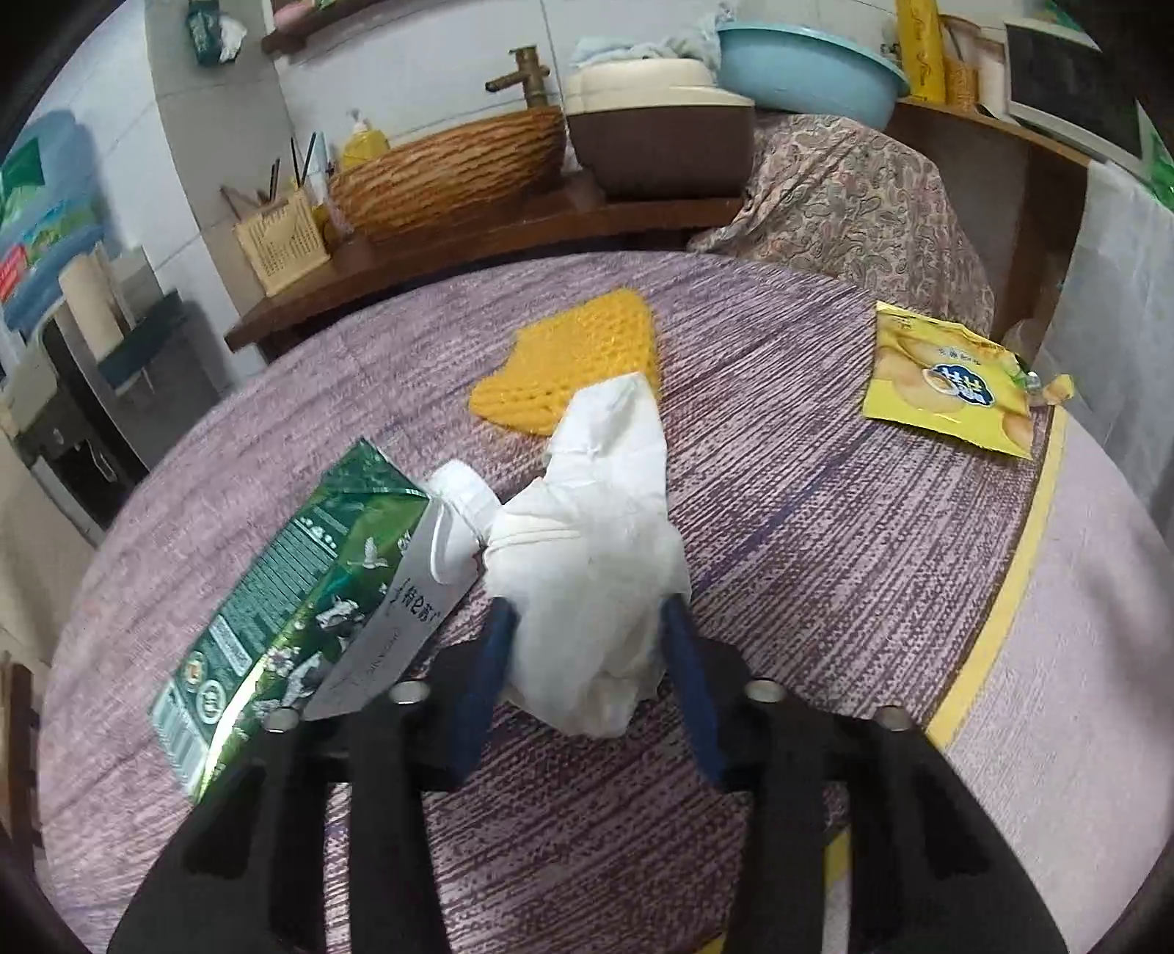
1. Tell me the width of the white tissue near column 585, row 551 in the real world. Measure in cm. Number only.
5.3
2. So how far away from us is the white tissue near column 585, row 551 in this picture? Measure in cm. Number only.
11.3
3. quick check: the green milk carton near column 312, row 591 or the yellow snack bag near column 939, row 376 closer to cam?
green milk carton
